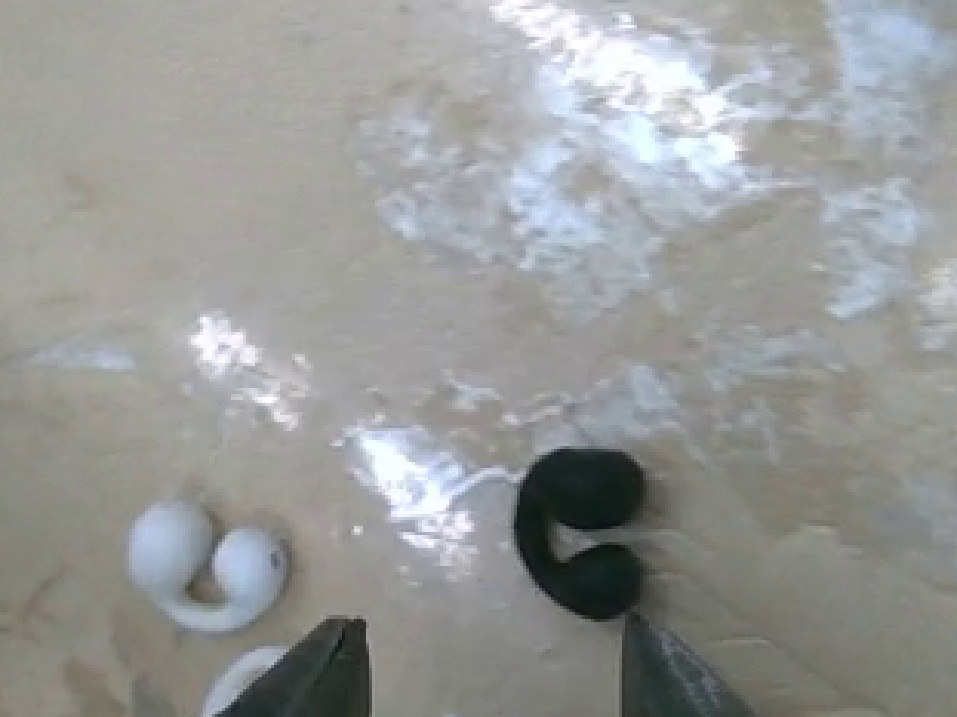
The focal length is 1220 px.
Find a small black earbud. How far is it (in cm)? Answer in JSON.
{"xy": [576, 487], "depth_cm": 19.1}
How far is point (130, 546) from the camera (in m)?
0.209
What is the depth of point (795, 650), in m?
0.188
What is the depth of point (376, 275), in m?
0.208
